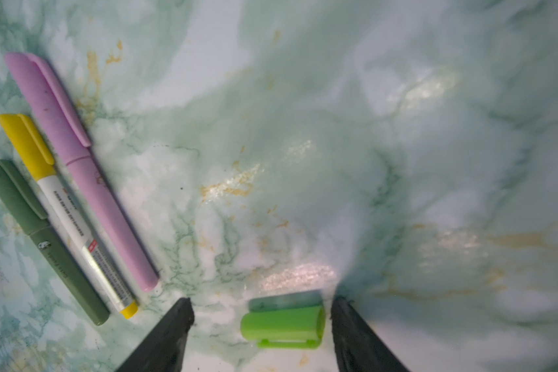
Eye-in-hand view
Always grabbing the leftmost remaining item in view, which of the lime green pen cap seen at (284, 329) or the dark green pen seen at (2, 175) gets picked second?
The lime green pen cap
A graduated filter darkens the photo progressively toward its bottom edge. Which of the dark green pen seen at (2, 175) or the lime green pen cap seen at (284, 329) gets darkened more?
The lime green pen cap
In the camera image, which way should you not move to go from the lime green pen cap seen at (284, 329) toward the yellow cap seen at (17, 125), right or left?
Right
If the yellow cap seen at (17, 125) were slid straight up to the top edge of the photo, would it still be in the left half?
Yes
